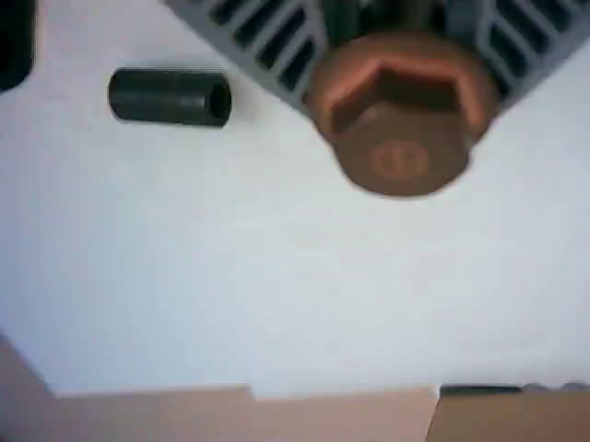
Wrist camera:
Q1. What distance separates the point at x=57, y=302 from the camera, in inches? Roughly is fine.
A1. Roughly 9 in.

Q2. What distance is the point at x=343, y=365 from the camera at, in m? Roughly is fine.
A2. About 0.25 m from the camera.

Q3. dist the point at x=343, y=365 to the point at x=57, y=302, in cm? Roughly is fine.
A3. Straight line: 16 cm.

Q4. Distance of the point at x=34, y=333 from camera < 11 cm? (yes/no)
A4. no

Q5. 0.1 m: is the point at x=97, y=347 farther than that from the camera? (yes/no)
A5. yes

